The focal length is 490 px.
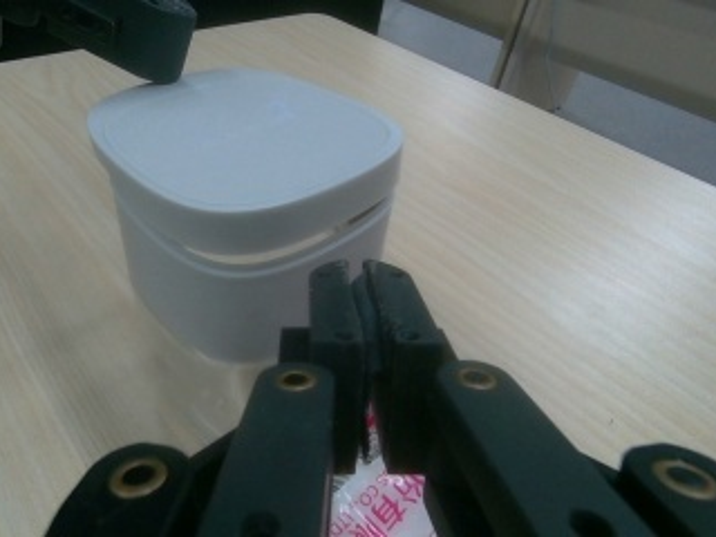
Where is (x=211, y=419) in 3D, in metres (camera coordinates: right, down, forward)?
(-0.060, 0.062, 0.194)

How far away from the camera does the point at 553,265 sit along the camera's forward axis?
30.2cm

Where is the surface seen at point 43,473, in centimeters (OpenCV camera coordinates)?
(-11.5, 7.5, 16.7)

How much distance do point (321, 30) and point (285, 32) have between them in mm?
44

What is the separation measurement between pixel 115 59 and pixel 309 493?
149 millimetres

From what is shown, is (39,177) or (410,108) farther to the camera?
(410,108)

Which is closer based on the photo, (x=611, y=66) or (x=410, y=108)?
(x=410, y=108)

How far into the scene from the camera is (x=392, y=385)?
0.08 m

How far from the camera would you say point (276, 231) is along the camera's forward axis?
4.54 inches

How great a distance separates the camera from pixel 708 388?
0.824ft

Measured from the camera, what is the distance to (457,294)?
271mm

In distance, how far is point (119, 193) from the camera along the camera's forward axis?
127mm

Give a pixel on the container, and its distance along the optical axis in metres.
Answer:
[240, 168], 0.125 metres

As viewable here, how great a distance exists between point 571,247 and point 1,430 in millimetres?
317

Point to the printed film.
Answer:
[374,497]

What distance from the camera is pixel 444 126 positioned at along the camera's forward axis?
1.373 feet

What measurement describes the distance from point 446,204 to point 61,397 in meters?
0.25

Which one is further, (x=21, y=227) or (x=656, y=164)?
(x=656, y=164)

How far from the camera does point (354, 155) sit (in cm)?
13.5
